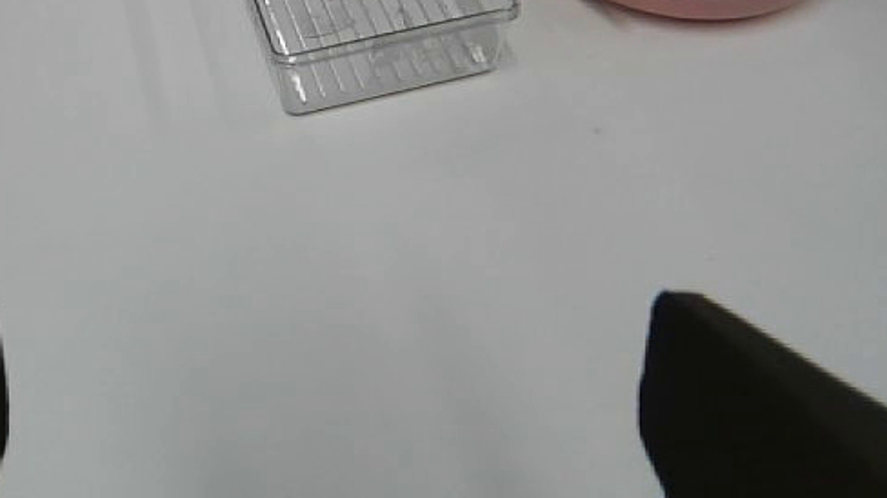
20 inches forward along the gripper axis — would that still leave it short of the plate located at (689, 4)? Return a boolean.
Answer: False
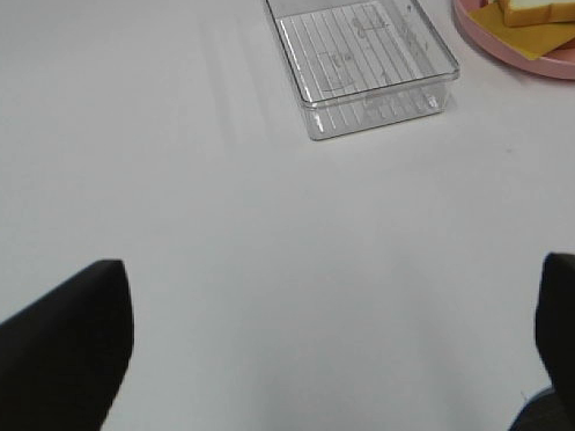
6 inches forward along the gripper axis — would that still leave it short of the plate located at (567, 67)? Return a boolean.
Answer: True
